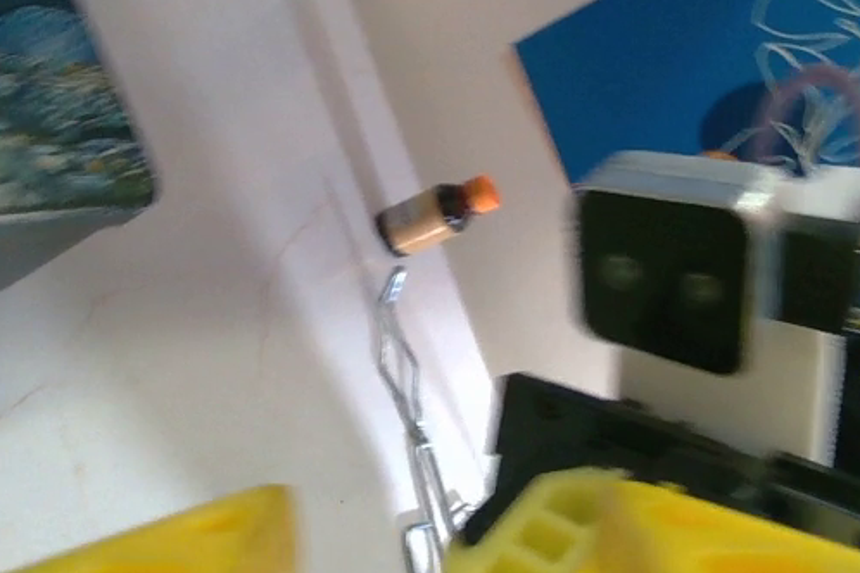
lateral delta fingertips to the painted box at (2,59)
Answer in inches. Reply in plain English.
The side offset from the fingertips to the painted box at (2,59) works out to 5.3 inches to the left.
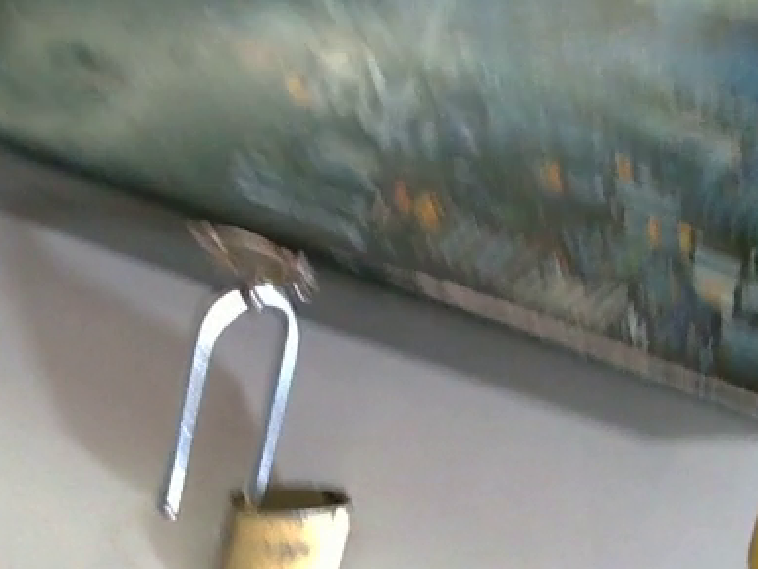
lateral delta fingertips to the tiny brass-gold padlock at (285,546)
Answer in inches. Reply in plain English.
The side offset from the fingertips to the tiny brass-gold padlock at (285,546) works out to 0.7 inches to the left.
